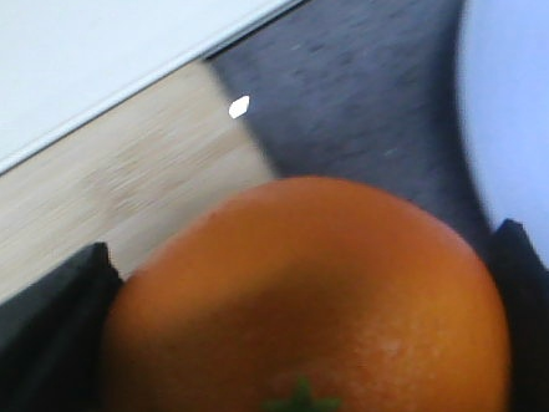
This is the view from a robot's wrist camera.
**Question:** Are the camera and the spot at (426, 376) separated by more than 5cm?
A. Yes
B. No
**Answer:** A

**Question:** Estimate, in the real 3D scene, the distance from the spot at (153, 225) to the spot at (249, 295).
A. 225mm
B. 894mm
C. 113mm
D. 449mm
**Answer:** C

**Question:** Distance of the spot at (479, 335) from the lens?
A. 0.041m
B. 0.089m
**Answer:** B

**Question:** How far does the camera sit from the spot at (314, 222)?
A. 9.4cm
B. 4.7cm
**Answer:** A

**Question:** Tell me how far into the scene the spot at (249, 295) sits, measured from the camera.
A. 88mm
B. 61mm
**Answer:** A

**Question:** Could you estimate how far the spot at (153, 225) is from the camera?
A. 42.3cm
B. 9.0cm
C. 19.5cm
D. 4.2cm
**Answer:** C

